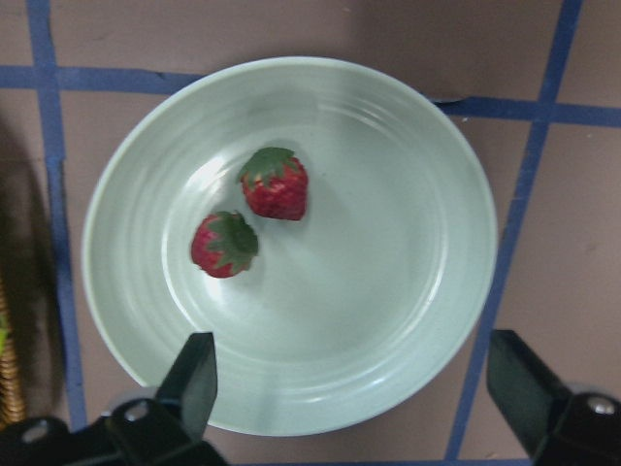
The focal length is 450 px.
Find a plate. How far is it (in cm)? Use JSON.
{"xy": [361, 295], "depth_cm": 24.5}
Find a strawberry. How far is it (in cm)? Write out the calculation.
Position in the image: (273, 179)
Endpoints: (237, 180), (307, 185)
Apparent size = sqrt((307 - 237)^2 + (185 - 180)^2) = 70 px
Real size ≈ 3.2 cm
Depth = focal length * real size / apparent size = 450 * 3.2 / 70 = 20.6 cm
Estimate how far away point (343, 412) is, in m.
0.256
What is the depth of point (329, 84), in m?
0.195
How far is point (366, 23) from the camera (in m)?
0.204
